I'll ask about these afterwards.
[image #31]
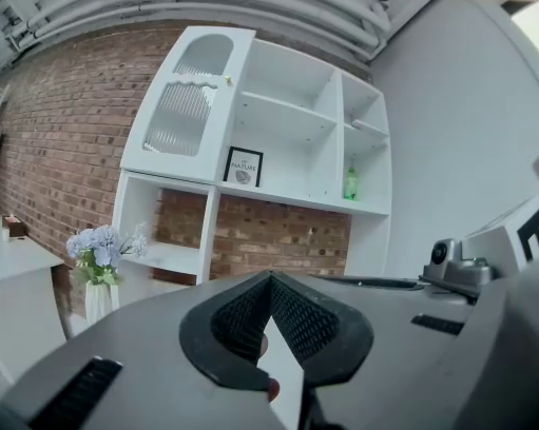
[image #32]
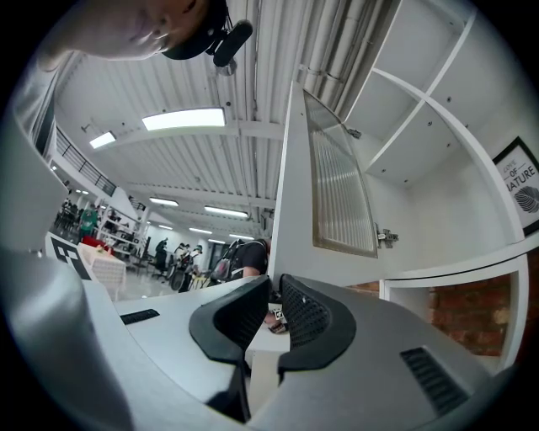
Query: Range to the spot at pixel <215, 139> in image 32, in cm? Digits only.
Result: 171.1
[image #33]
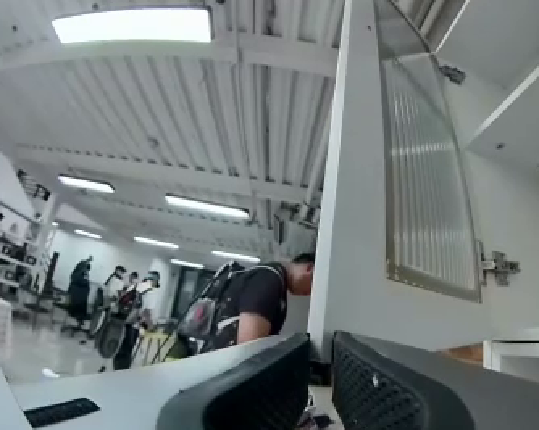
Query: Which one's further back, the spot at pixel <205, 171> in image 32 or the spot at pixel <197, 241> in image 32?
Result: spot at pixel <197, 241> in image 32
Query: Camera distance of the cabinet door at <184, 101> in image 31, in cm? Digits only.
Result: 37.5
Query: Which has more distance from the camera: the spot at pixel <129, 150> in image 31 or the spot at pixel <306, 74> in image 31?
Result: spot at pixel <306, 74> in image 31
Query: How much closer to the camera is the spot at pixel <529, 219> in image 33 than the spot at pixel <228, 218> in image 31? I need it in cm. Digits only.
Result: 45.4
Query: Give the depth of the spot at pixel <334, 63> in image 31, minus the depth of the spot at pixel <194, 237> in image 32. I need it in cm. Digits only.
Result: -320.3
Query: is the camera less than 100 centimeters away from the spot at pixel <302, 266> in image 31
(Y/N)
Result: Y.
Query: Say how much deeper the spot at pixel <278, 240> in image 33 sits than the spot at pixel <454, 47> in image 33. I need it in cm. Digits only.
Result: 374.8
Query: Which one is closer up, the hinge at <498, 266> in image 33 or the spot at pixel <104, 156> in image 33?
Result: hinge at <498, 266> in image 33
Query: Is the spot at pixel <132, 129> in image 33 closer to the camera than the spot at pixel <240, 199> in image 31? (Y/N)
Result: N.
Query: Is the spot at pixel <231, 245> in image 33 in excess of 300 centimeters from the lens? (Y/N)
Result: Y.
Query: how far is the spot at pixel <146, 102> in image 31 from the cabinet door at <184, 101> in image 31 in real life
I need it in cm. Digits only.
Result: 12.9
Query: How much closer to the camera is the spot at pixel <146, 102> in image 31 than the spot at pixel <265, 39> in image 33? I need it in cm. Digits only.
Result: 107.8
